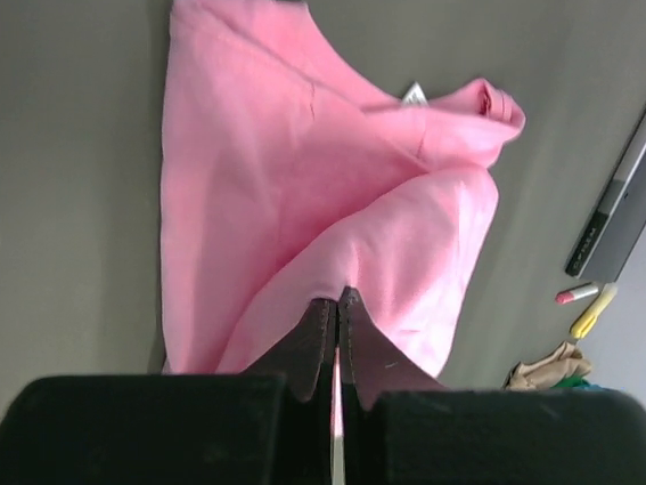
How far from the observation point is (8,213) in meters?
0.16

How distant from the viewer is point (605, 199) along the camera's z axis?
20.64 inches

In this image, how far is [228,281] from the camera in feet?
0.68

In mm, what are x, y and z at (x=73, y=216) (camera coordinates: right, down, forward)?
(-97, -10, 175)

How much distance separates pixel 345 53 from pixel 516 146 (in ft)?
0.66

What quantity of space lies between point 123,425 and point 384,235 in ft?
0.59

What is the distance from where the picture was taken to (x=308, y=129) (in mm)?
212

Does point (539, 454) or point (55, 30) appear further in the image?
point (55, 30)

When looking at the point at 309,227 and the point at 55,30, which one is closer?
the point at 55,30

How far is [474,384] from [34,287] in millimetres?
190

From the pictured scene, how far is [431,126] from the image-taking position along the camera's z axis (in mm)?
264

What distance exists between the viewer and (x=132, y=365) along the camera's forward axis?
8.63 inches

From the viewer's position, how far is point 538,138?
0.38m

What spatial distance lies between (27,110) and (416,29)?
0.631ft

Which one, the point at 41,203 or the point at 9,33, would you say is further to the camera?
the point at 41,203

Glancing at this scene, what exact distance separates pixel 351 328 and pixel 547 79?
1.097 feet

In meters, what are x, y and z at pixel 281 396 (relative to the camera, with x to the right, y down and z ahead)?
(-0.004, 0.013, 0.039)

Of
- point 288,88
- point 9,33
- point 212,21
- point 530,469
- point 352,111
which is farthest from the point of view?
point 352,111

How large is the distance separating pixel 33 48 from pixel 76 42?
13 mm

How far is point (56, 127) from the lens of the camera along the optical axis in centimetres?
16.0

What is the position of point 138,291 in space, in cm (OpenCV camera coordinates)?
(-8.4, 2.2, 20.5)

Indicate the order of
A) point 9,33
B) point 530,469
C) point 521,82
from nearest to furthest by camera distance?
point 530,469 < point 9,33 < point 521,82

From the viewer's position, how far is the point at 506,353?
0.53 metres
